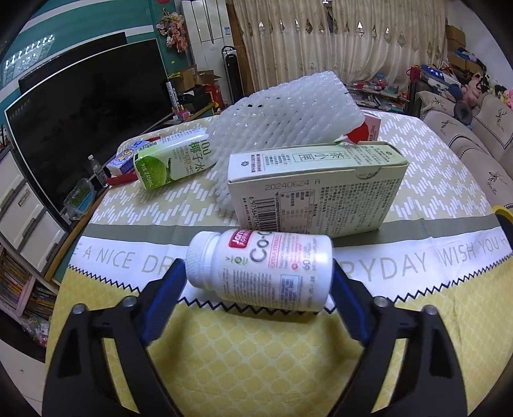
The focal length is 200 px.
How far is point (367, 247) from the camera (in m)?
0.140
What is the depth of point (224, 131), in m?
0.172
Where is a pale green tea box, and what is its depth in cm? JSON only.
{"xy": [314, 189], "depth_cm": 11.2}
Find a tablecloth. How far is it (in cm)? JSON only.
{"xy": [256, 359], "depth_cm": 9.8}
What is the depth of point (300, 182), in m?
0.109
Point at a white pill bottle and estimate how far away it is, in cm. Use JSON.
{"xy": [273, 269], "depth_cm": 9.6}
